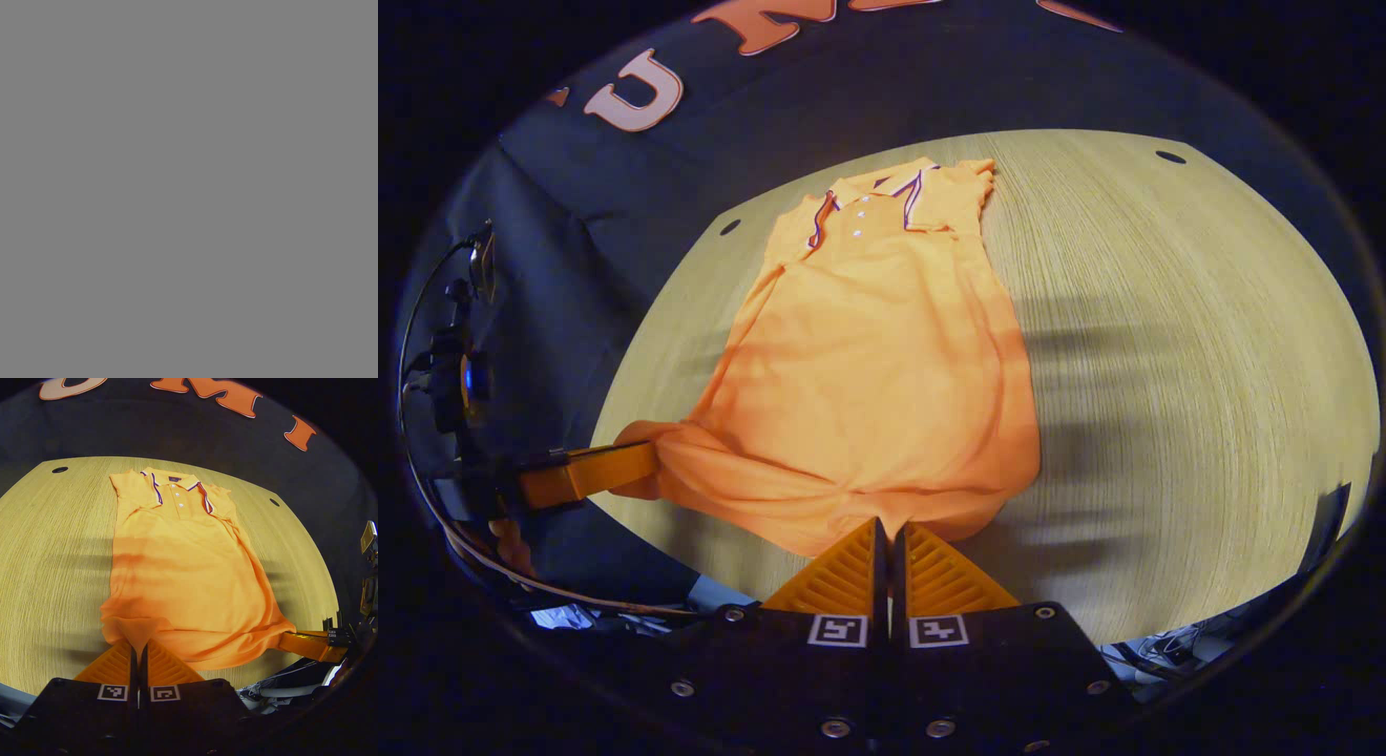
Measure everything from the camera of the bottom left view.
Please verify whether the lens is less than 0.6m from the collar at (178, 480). Yes
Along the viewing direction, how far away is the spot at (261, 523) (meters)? ~0.468m
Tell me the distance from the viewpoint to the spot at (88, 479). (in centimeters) ~35.2cm
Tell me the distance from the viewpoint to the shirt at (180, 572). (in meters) ~0.263m
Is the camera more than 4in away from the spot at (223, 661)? Yes
